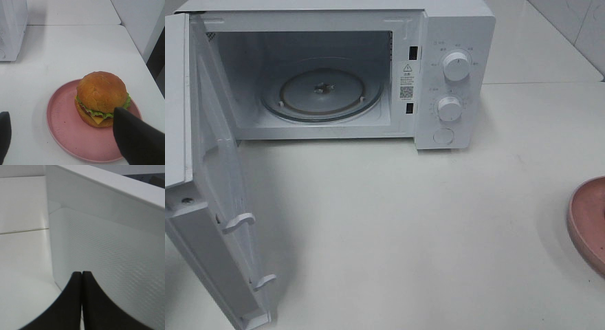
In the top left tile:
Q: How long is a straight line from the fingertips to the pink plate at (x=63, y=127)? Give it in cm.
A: Approximately 27.7 cm.
